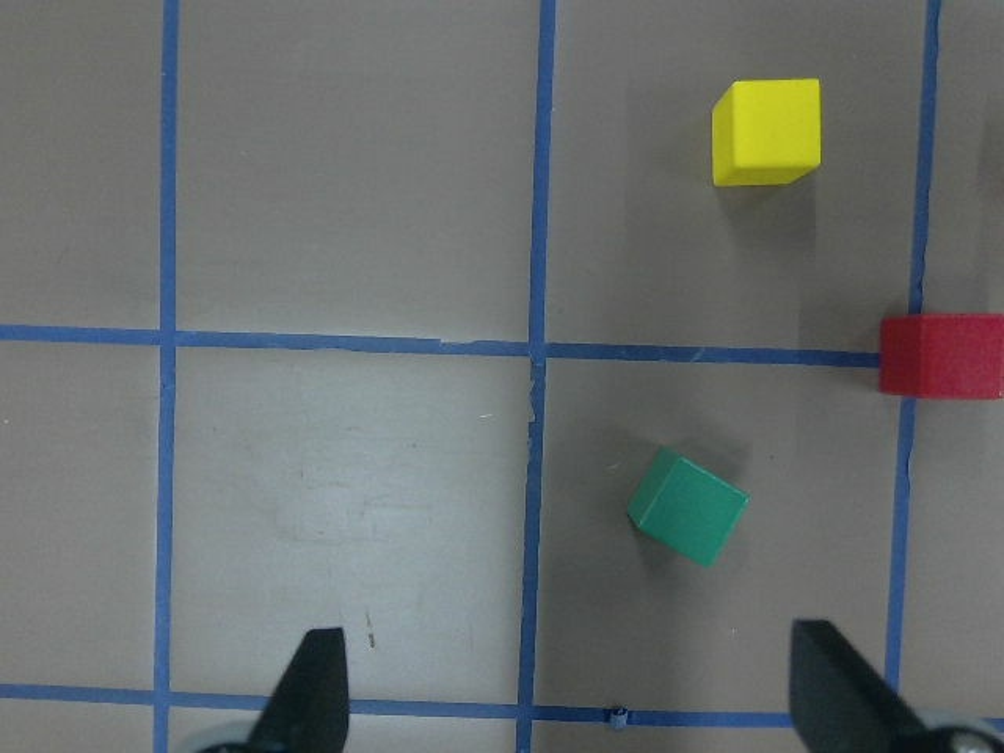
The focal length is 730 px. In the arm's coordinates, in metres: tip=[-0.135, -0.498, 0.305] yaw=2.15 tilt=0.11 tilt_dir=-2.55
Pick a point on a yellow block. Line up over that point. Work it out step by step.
Yellow block: at (764, 121)
Going straight down, the gripper lands at: (531, 468)
Gap right in the image ≈ 0.136 m
Gap up in the image ≈ 0.201 m
Image right, in the arm's axes = (cos(yaw), sin(yaw)) = (cos(2.15), sin(2.15)) = (-0.547, 0.837)
Image up, in the arm's axes = (-sin(yaw), cos(yaw)) = (-0.837, -0.547)
Move = gap right * image right + gap up * image up = 0.136 * (-0.547, 0.837) + 0.201 * (-0.837, -0.547) = (-0.243, 0.004) m
New position = tip + move = (-0.135, -0.498) + (-0.243, 0.004) = (-0.378, -0.494) m
Distance to move = sqrt((-0.243)^2 + 0.004^2) = 0.243 m
Lined up before the move (within 0.02 m)? 0.243 >= 0.02, so no
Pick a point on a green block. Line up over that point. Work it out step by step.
Green block: at (684, 505)
Going straight down, the gripper lands at: (531, 468)
Gap right in the image ≈ 0.088 m
Gap up in the image ≈ -0.018 m
Image right, in the arm's axes = (cos(yaw), sin(yaw)) = (cos(2.15), sin(2.15)) = (-0.547, 0.837)
Image up, in the arm's axes = (-sin(yaw), cos(yaw)) = (-0.837, -0.547)
Move = gap right * image right + gap up * image up = 0.088 * (-0.547, 0.837) + (-0.018) * (-0.837, -0.547) = (-0.033, 0.084) m
New position = tip + move = (-0.135, -0.498) + (-0.033, 0.084) = (-0.168, -0.414) m
Distance to move = sqrt((-0.033)^2 + 0.084^2) = 0.090 m
Lined up before the move (within 0.02 m)? 0.090 >= 0.02, so no
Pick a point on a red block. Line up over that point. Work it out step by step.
Red block: at (935, 353)
Going straight down, the gripper lands at: (531, 468)
Gap right in the image ≈ 0.234 m
Gap up in the image ≈ 0.067 m
Image right, in the arm's axes = (cos(yaw), sin(yaw)) = (cos(2.15), sin(2.15)) = (-0.547, 0.837)
Image up, in the arm's axes = (-sin(yaw), cos(yaw)) = (-0.837, -0.547)
Move = gap right * image right + gap up * image up = 0.234 * (-0.547, 0.837) + 0.067 * (-0.837, -0.547) = (-0.184, 0.159) m
New position = tip + move = (-0.135, -0.498) + (-0.184, 0.159) = (-0.319, -0.339) m
Distance to move = sqrt((-0.184)^2 + 0.159^2) = 0.243 m
Lined up before the move (within 0.02 m)? 0.243 >= 0.02, so no
